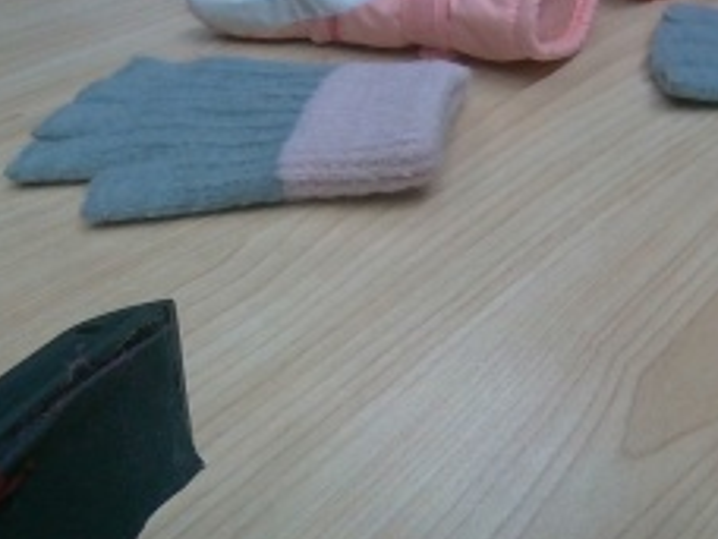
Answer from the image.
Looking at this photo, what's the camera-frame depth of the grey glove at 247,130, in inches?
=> 10.0
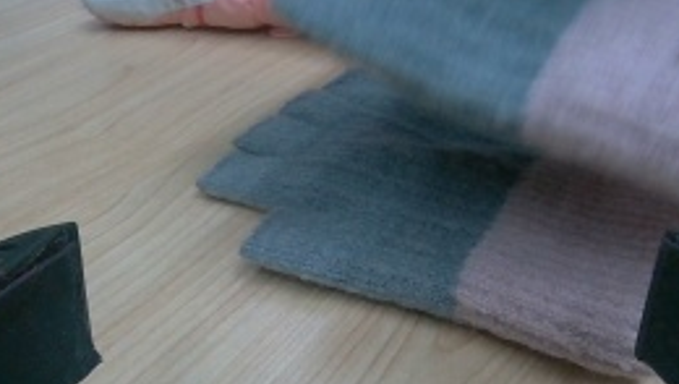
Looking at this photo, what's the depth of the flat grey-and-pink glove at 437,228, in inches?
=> 6.7
